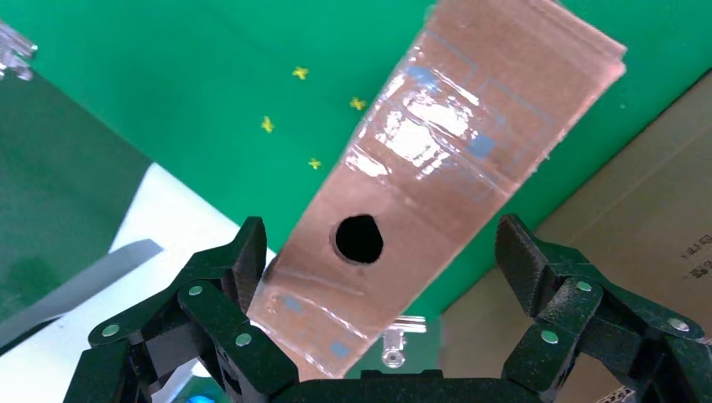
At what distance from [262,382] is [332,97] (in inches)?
11.56

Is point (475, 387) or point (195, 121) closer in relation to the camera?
point (475, 387)

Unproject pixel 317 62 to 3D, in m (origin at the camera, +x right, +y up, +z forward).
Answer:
(-0.036, 0.127, 0.325)

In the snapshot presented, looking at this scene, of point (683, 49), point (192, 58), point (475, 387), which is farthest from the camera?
point (192, 58)

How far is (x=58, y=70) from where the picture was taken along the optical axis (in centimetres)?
39.7

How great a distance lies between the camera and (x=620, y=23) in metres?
0.260

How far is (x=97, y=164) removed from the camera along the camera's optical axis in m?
0.436

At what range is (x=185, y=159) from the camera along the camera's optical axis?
15.86 inches

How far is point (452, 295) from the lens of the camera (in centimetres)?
38.3

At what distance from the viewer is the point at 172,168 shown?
1.350 ft

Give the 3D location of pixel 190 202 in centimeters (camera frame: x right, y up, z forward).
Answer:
(-19.6, 0.3, 42.6)

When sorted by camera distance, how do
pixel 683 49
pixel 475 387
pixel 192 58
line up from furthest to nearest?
pixel 192 58
pixel 683 49
pixel 475 387

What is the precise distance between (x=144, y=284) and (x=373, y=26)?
0.440m

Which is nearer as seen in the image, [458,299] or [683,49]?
[683,49]

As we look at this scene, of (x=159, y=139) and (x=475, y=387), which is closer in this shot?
(x=475, y=387)

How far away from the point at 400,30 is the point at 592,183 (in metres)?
0.202

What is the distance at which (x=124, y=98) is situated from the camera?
15.39 inches

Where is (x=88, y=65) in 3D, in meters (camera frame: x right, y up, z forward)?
(-0.287, 0.149, 0.385)

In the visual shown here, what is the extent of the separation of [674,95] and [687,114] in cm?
2.4

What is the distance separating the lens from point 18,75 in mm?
411

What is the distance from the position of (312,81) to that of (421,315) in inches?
10.61

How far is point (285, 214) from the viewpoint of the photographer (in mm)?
397

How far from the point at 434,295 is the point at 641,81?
259mm
